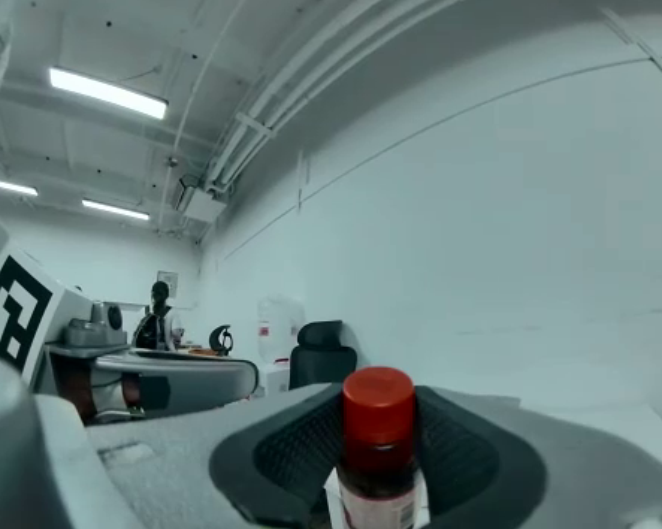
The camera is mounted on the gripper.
Compare the small bottle located at 381,465 with the point at 410,235: which one is closer to the camera?
small bottle located at 381,465
Along the viewing direction, how far away is the point at 183,215 in millimeters? Just the number.
4196
Is the camera more than 500 mm away from the point at 440,127? True or false?
true
Compute the depth of the point at 338,369 in camera coordinates. In millimeters, please. Just the number.
1143
At what distance from the camera does the point at 538,251 appear in millimeters? Just the number.
601
What is the depth value of the point at 520,169 in millimeters? Just the number.
683
